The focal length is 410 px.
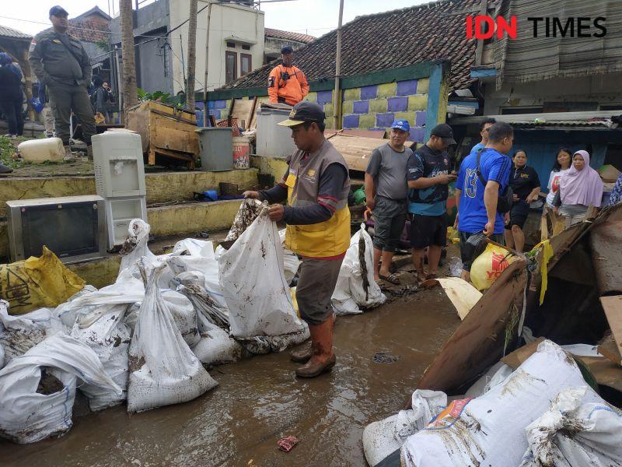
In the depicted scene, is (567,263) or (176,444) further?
(567,263)

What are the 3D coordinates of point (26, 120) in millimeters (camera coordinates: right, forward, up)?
(-10757, 15664, 4271)

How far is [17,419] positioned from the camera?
201cm

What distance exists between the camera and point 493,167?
3.41 m

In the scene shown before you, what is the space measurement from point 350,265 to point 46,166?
4251 mm

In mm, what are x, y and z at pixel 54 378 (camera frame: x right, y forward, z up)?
(-1320, 2139, -747)

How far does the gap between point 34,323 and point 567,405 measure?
9.21ft

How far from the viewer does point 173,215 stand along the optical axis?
15.2 feet

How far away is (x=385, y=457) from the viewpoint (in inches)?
72.4

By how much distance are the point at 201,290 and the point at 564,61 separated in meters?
7.28

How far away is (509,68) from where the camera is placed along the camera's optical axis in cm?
779

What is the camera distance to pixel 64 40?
5527mm

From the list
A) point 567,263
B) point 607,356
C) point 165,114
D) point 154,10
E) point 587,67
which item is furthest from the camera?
point 154,10

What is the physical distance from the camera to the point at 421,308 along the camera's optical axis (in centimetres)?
392

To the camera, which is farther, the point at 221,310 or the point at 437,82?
the point at 437,82

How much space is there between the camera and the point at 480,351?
2.13 meters

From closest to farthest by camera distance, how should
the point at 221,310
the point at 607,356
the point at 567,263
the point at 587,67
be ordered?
the point at 607,356
the point at 567,263
the point at 221,310
the point at 587,67

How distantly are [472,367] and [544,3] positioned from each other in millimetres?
7412

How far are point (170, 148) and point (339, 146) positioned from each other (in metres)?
2.50

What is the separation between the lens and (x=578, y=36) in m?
6.80

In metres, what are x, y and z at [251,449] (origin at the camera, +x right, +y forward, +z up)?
(-0.29, 2.03, -1.06)

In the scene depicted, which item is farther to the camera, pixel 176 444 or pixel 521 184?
pixel 521 184

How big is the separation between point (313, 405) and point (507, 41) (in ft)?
25.8
